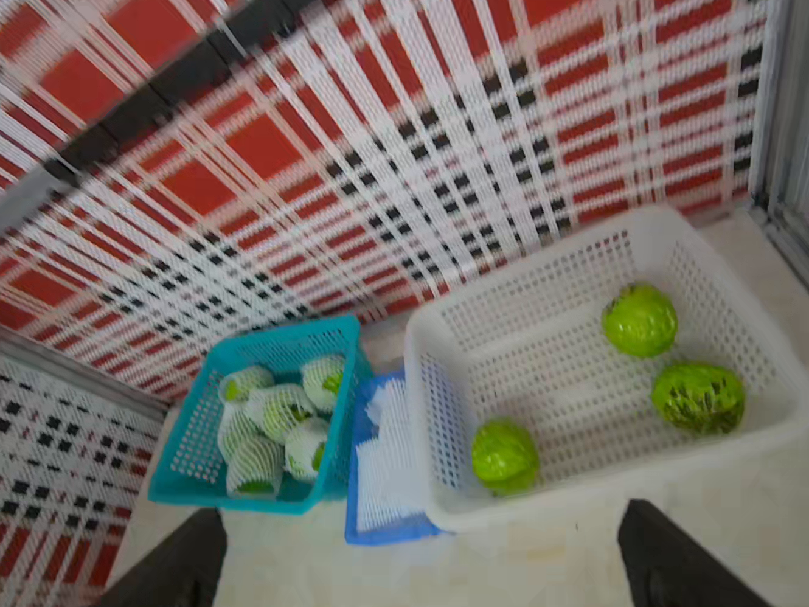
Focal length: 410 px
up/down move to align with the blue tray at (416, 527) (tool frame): Down 12.6 inches.
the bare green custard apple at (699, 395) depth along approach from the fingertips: 9.3 inches.
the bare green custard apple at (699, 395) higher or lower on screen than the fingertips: Higher.
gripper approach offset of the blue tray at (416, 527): 9.3 inches.
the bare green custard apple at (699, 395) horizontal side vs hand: Right.
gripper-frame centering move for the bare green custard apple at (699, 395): Right 10.1 inches, down 5.8 inches.
